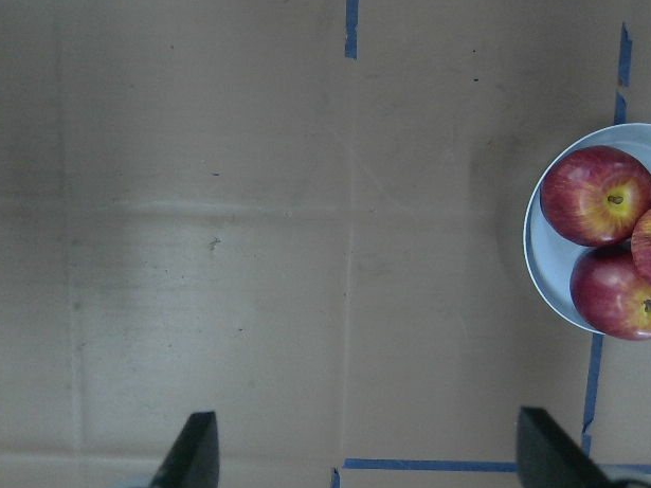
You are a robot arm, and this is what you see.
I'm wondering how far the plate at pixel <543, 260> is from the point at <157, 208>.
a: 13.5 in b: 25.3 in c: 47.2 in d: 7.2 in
a
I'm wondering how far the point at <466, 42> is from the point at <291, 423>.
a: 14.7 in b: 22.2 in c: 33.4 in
a
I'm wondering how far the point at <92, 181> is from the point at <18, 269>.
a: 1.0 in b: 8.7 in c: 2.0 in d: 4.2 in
d
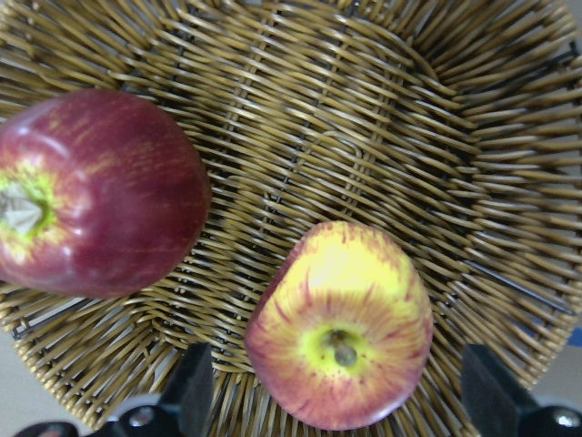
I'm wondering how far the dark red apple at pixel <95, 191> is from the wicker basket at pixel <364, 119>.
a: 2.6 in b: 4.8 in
b
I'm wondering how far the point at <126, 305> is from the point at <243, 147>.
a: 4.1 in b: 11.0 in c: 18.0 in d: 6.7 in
a
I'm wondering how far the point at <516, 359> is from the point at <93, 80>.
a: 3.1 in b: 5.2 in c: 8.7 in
c
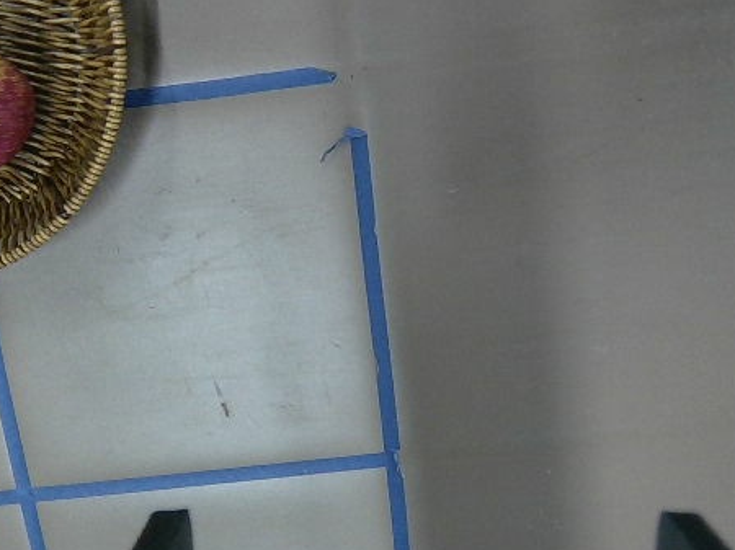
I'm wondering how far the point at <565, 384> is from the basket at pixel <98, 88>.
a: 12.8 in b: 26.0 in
a
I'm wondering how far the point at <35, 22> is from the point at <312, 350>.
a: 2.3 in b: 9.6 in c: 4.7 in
b
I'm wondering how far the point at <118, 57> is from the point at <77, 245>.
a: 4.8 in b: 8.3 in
a
